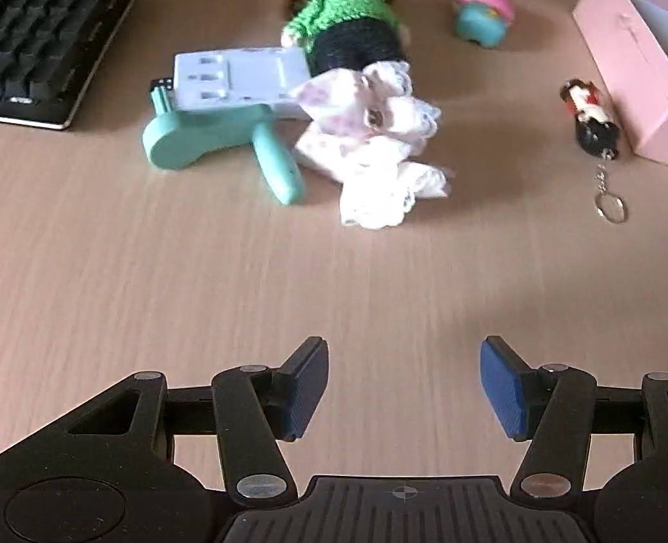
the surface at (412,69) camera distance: 303 mm.
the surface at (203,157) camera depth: 240 mm.
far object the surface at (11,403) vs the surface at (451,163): The surface at (451,163).
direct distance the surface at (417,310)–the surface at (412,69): 175 mm.
